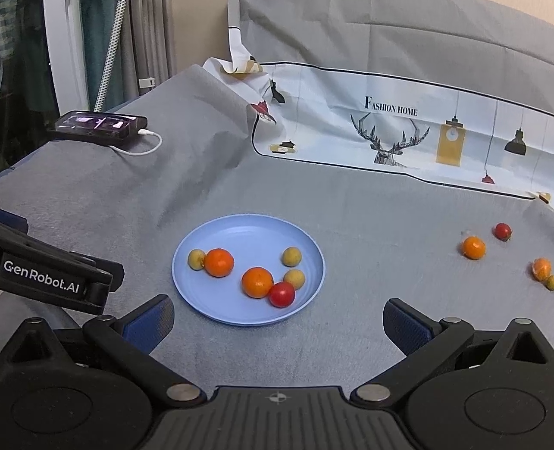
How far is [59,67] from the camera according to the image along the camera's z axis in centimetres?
85.0

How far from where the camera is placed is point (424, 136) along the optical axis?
2.224 feet

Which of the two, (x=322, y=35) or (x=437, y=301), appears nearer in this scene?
(x=437, y=301)

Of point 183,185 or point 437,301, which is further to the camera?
point 183,185

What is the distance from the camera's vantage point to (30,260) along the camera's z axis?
0.340ft

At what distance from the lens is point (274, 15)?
0.673 meters

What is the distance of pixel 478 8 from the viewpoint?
1.632 feet

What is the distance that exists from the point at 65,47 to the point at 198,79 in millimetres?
752

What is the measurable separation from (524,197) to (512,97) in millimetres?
229

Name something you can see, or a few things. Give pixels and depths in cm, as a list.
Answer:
- red tomato (281, 295): 37.2 cm
- light blue plate (239, 232): 48.0 cm
- small yellow-green fruit (553, 282): 38.4 cm
- white printed cloth (433, 128): 66.0 cm
- red fruit (502, 232): 47.9 cm
- black phone (99, 127): 40.4 cm

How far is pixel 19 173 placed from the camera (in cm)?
31.3

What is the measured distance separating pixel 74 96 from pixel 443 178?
3.945 ft

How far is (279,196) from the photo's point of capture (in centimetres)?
58.2

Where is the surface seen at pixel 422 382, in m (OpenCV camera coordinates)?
(0.032, 0.035, 0.061)

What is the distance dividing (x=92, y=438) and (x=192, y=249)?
412mm

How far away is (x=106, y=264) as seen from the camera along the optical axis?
0.172 meters

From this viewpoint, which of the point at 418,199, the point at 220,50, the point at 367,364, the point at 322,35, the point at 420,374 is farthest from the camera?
the point at 220,50

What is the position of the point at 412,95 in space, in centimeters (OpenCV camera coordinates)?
(30.8, -29.4, 64.5)
